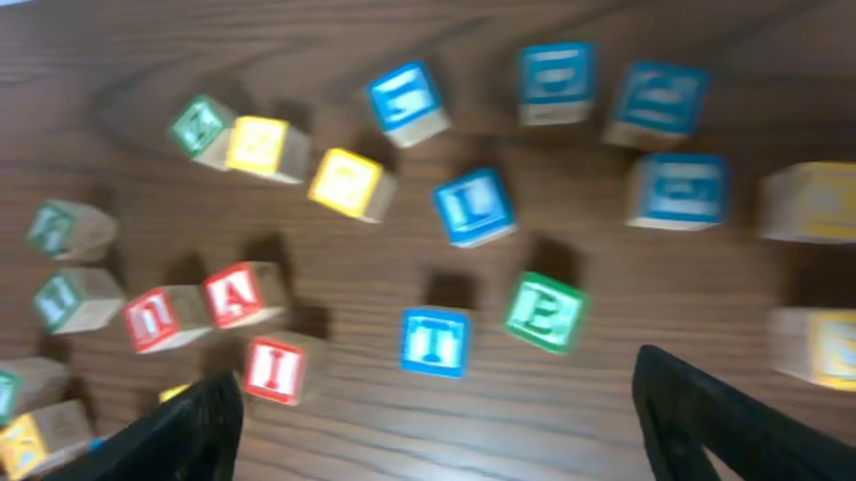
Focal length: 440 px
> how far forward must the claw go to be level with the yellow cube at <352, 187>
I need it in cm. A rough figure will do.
about 14 cm
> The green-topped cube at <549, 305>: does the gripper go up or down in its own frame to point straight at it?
down
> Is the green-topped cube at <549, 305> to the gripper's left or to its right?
right
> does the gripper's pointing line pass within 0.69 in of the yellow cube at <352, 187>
no
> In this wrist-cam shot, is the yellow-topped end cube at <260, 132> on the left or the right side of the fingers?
left
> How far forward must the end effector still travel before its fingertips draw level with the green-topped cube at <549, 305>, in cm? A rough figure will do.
about 10 cm
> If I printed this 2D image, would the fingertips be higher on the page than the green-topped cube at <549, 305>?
no
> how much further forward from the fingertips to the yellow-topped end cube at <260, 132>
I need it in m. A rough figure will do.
about 0.17 m
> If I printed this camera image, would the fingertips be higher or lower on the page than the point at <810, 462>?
higher
